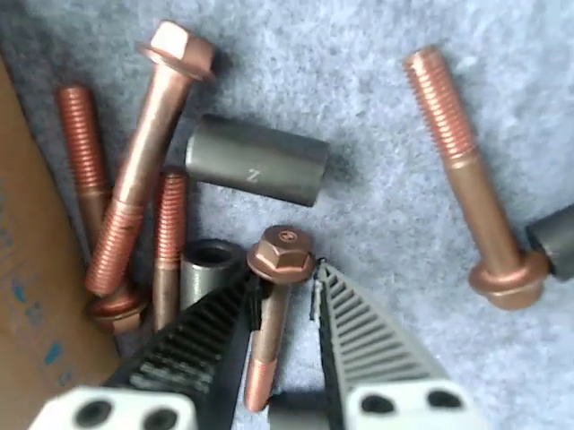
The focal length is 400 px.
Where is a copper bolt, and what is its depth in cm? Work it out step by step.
Pixel: (508, 275)
Edges: (405, 70), (525, 306)
Span in the image = √((525 - 405)² + (306 - 70)²) = 265 px
Actual span ≈ 6.7 cm
Depth = focal length · actual span / span in the image = 400 · 6.7 / 265 = 10.1 cm
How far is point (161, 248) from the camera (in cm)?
11.5
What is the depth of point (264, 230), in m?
0.116
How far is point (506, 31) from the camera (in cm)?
9.1
